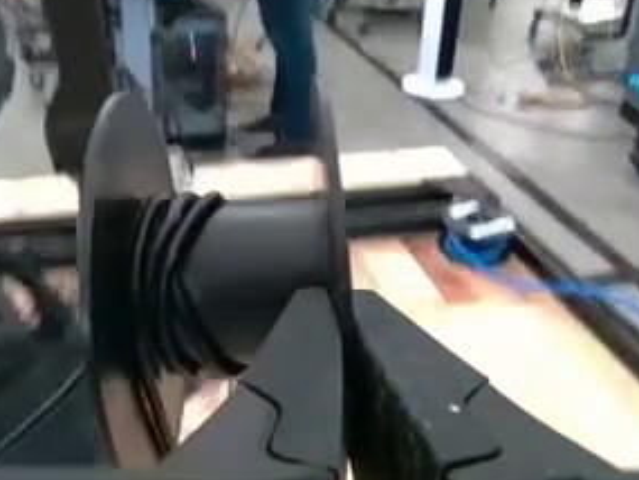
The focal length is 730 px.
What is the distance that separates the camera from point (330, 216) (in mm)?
115

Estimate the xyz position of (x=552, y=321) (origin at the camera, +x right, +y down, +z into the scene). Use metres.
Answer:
(0.189, 0.066, 0.611)

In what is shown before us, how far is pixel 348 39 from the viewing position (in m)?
4.279

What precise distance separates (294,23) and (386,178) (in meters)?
1.630

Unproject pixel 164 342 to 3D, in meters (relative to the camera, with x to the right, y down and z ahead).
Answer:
(-0.026, 0.017, 0.120)

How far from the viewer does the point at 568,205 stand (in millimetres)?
2582

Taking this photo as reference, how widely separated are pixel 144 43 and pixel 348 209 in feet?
5.469

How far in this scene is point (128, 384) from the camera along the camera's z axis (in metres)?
0.114

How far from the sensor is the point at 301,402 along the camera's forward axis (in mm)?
70

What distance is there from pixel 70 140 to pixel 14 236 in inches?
5.99

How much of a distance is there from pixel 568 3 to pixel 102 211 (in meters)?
4.815

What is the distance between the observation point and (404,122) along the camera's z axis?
320.8 centimetres

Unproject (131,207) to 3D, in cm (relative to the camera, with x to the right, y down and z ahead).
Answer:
(-3.2, -0.6, 12.1)

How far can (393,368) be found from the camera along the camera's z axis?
0.079 meters

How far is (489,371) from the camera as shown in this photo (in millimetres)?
554

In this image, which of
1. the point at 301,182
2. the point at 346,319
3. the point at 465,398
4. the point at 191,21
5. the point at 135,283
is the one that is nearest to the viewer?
the point at 465,398

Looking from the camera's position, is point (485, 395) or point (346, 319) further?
point (346, 319)

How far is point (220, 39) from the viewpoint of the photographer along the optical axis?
2.623 meters

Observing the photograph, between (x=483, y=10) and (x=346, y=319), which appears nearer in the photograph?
(x=346, y=319)

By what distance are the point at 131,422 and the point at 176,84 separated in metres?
2.648

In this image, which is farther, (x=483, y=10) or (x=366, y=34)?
(x=483, y=10)

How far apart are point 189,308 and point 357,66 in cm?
385.4

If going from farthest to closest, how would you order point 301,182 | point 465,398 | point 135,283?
point 301,182 > point 135,283 > point 465,398
